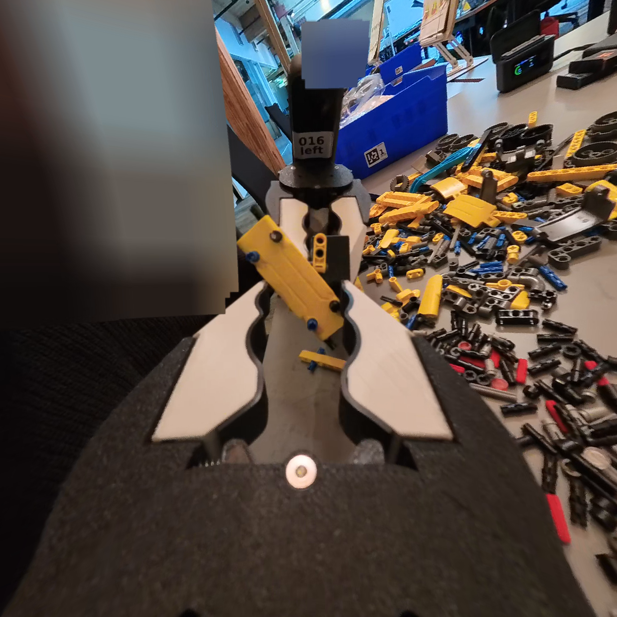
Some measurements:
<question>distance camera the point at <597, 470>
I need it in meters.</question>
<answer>Around 0.108 m.</answer>
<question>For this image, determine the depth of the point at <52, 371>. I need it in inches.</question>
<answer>Around 6.4 in.</answer>
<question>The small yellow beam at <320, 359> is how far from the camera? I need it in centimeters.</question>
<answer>Around 23.0 cm.</answer>
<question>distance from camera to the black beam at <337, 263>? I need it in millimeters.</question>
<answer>Around 164 mm.</answer>
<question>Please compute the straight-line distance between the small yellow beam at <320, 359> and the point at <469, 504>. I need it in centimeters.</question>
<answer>Around 18.1 cm.</answer>
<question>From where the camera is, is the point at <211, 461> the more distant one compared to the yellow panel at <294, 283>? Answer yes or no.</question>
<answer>No.</answer>
